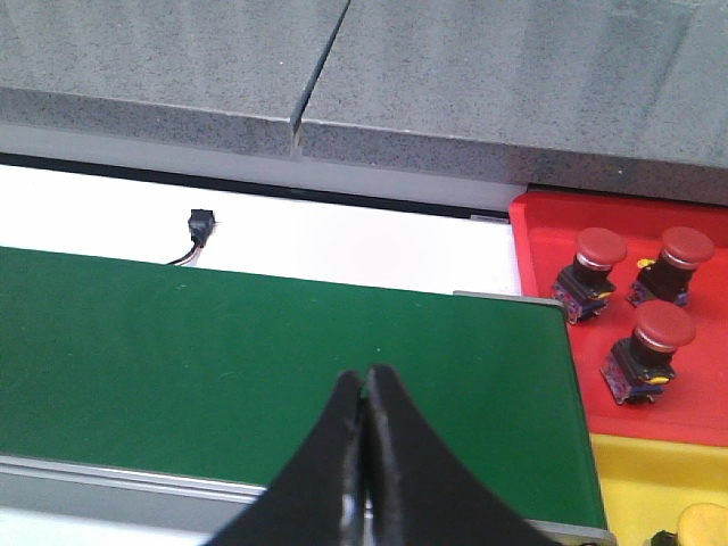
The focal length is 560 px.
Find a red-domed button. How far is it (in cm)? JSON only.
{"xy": [600, 245], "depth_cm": 42.3}
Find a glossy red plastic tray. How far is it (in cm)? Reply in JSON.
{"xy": [691, 412], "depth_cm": 40.8}
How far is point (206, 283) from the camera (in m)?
0.384
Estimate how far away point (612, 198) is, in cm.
52.4
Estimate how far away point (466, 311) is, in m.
0.379
